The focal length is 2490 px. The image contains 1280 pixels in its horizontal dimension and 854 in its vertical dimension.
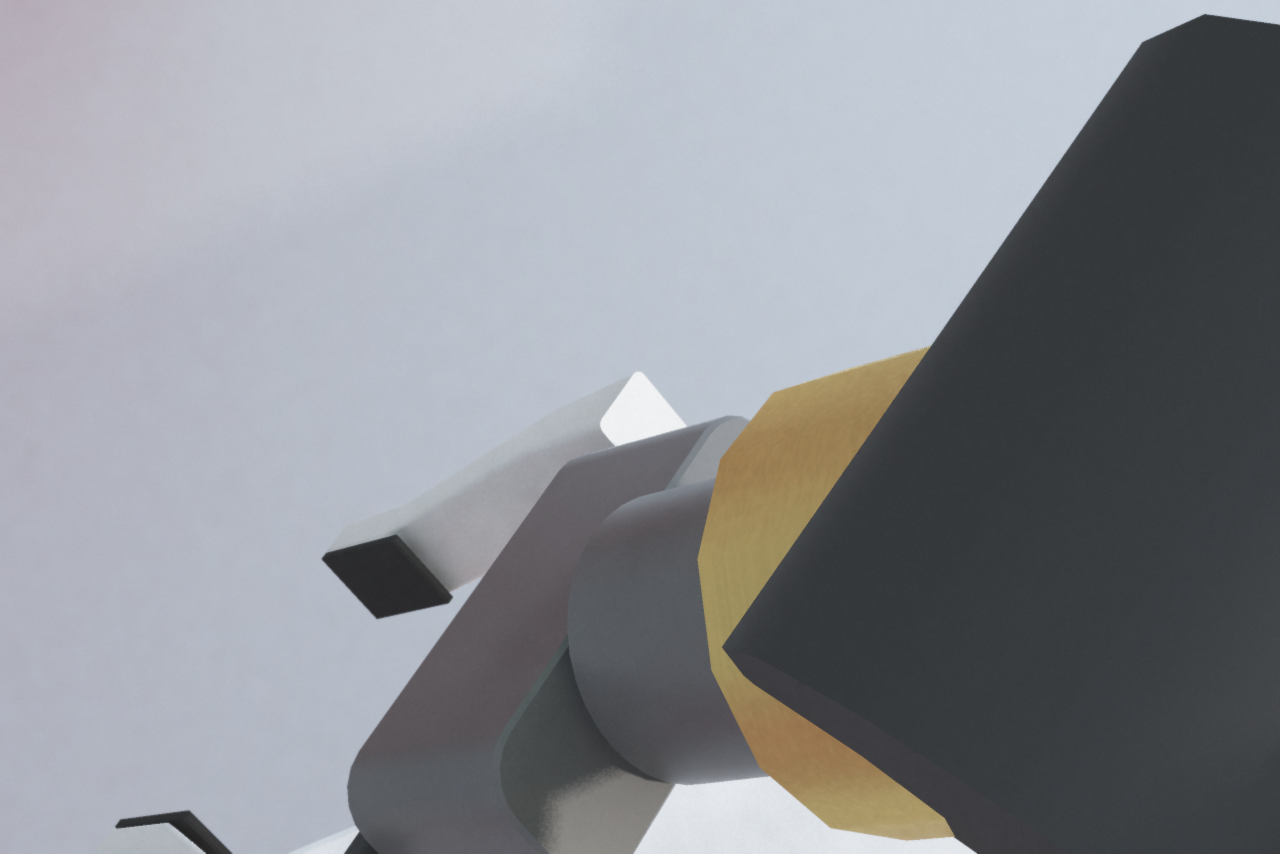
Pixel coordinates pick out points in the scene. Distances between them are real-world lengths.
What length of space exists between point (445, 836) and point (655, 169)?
1.184 meters

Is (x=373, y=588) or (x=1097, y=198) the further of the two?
(x=373, y=588)

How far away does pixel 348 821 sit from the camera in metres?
1.524

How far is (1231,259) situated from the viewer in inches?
12.41

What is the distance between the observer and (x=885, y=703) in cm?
30.9

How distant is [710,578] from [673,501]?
1.69 inches

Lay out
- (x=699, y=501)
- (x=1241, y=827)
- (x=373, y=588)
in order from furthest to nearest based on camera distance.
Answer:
(x=373, y=588) → (x=699, y=501) → (x=1241, y=827)

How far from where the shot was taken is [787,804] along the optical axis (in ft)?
2.703

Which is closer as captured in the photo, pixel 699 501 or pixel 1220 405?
pixel 1220 405

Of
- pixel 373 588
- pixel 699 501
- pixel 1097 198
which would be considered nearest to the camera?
pixel 1097 198

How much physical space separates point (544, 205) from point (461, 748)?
118.0 centimetres

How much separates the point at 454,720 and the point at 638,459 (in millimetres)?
66

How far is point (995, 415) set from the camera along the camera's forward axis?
32.4cm

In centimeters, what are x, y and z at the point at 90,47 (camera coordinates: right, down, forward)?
(-35.4, -24.4, 160.2)

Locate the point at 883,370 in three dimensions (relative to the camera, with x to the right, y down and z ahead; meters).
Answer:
(0.037, -0.009, 0.377)

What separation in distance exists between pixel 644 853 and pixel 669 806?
0.057 feet

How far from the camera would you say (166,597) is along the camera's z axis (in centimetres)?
154.6

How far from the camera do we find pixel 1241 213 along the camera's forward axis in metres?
0.317

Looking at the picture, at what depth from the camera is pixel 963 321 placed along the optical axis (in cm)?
34.9

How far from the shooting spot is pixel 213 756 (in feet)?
5.021

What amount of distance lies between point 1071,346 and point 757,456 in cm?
7.2

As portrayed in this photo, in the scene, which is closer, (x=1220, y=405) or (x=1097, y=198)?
(x=1220, y=405)

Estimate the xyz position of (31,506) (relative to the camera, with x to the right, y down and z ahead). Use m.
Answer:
(-0.380, 0.050, 1.555)
